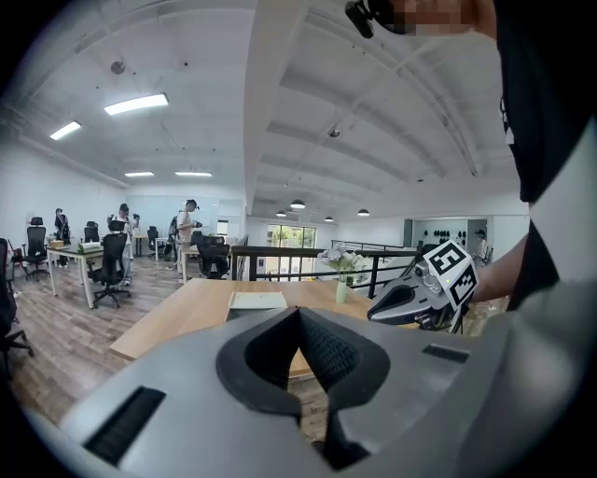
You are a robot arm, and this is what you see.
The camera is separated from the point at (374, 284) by 1.62 metres.
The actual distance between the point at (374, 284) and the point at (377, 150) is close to 4.04 metres.
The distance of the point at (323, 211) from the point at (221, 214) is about 4.55 metres.
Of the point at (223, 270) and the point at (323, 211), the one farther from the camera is the point at (323, 211).
